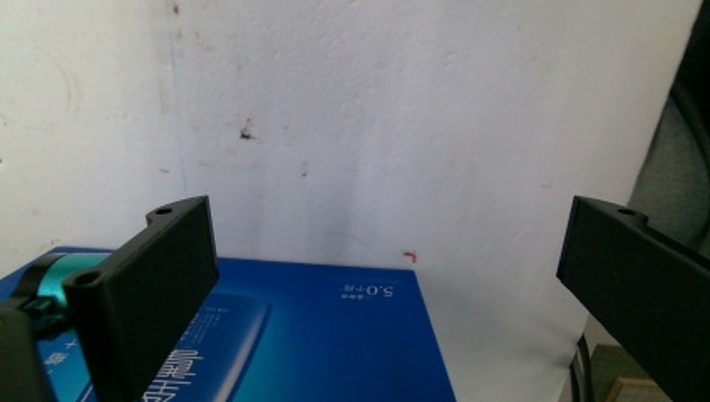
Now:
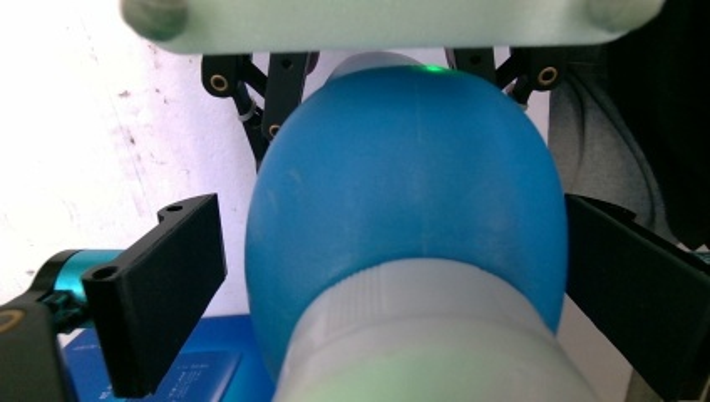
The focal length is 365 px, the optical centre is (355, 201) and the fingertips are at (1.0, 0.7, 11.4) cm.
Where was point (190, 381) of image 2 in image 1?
[206, 325]
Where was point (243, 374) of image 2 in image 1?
[275, 328]
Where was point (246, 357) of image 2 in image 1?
[277, 309]
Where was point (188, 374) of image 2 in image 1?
[203, 317]
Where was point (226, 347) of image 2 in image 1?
[254, 294]
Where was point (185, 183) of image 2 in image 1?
[232, 81]
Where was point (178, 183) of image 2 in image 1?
[223, 79]
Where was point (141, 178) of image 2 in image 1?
[176, 63]
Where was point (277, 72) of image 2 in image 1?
out of view
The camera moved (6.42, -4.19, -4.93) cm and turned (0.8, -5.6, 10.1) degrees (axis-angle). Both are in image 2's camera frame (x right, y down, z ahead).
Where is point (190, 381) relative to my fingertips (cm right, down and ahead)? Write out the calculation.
In image 1: (206, 325)
Lens distortion: small
Corrected for the turn = (206, 325) rotated by (-0.8, 5.6, -10.1) degrees = (269, 347)
Disparity in x = 269 - 190 = 79 px
Pixels from centre = 269 - 355 = -86 px
Depth = (focal length * move right - pixels from centre * move ahead) / disparity = (365 * 6.42 - (-86) * (-4.93)) / 79 = (2343.3 - 423.98) / 79 = 1919.32 / 79 = 24.3 cm
Right of the camera: about -11.1 cm
Down from the camera: about 12.1 cm
From the fingertips = (right, down, depth) - fingertips = (-11.1, 12.1, 24.3) - (1.0, 0.7, 11.4) = (-12.1, 11.4, 12.9) cm
Between the fingers? no
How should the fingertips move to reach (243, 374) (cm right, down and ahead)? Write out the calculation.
In image 1: (275, 328)
Lens distortion: small
Corrected for the turn = (275, 328) rotated by (-0.8, 5.6, -10.1) degrees = (335, 341)
Disparity in x = 335 - 243 = 92 px
Pixels from centre = 335 - 355 = -20 px
Depth = (focal length * move right - pixels from centre * move ahead) / disparity = (365 * 6.42 - (-20) * (-4.93)) / 92 = (2343.3 - 98.6) / 92 = 2244.7 / 92 = 24.4 cm
Right of the camera = (x - centre x) * depth / focal length = (243 - 355) * 24.4 / 365 = -7.5 cm
Down from the camera = (y - centre y) * depth / focal length = (374 - 201) * 24.4 / 365 = 11.6 cm
From the fingertips = (right, down, depth) - fingertips = (-7.5, 11.6, 24.4) - (1.0, 0.7, 11.4) = (-8.5, 10.9, 13.0) cm
Between the fingers? no
